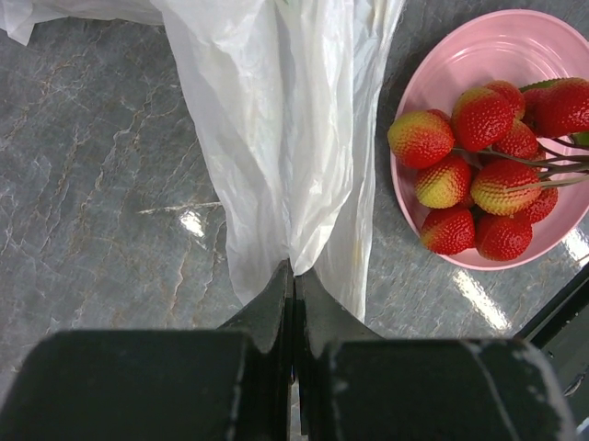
how far is the plastic bag at (281,75) off the gripper centerline, left or right, in cm? 0.6 left
gap between jaw tips and the pink plate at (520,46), in cm? Leave out the unit. 26.8
gripper pushed 10 centimeters where it points... still short of the plastic bag at (281,75)? No
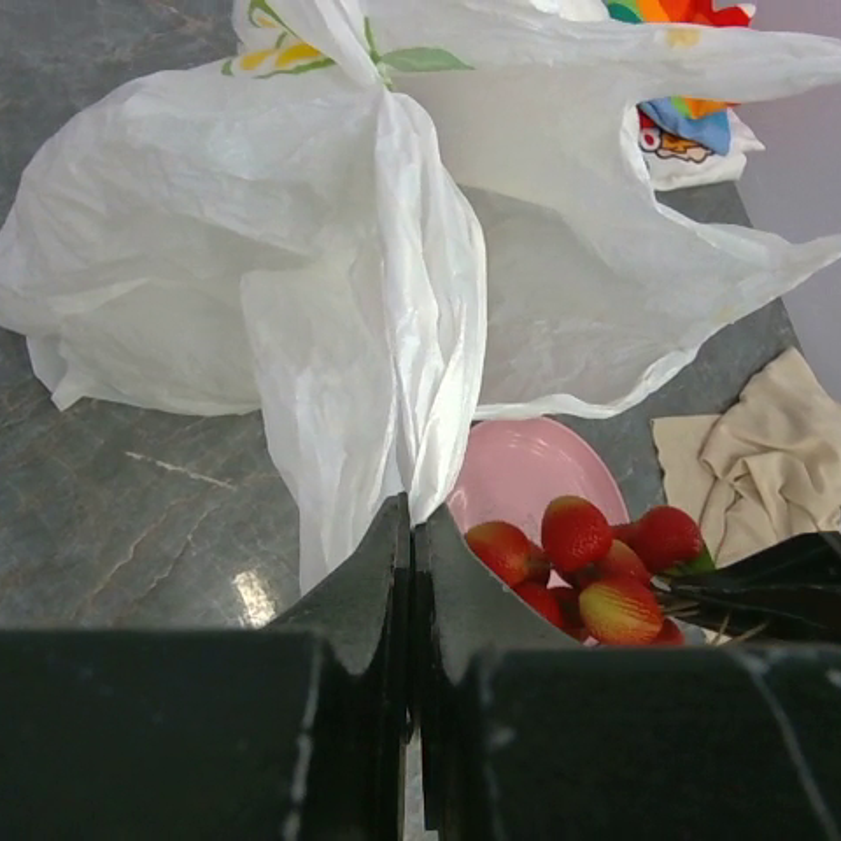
how far is the pink plate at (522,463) off the gripper centerline, left or right, in cm? 8.1 right
gripper pushed 20 centimeters where it points... still short of the pink plate? Yes
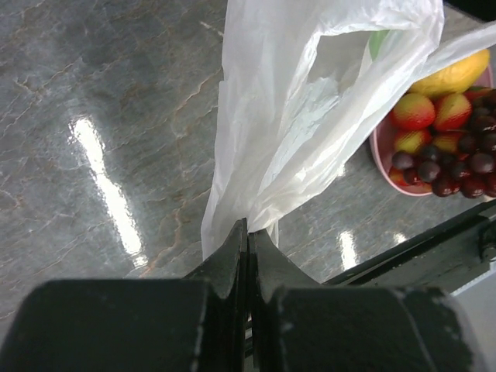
how far is the pink plate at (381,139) off the gripper centerline, left or right, in cm? 15.5 right
gripper pushed 14 centimeters where it points... still short of the yellow fruit? Yes
